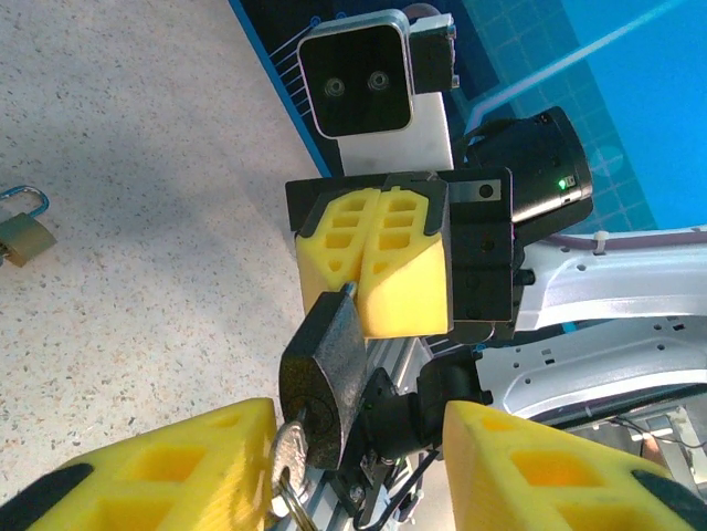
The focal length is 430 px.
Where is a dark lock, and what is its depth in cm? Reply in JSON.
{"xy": [323, 364], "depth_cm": 8.8}
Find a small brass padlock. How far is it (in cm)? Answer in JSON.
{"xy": [25, 238], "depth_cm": 24.0}
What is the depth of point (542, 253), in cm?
30.7
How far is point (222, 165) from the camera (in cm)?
45.9
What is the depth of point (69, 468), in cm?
6.3
